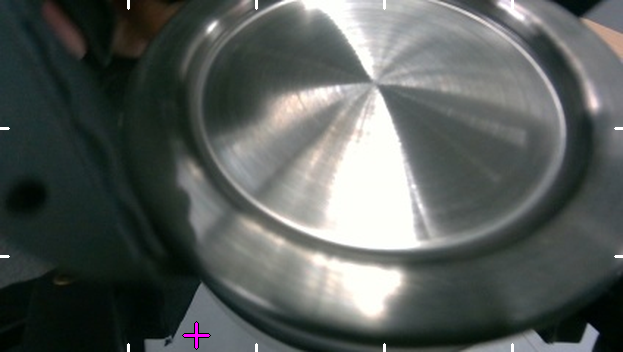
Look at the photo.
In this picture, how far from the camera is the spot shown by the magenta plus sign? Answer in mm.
192 mm.
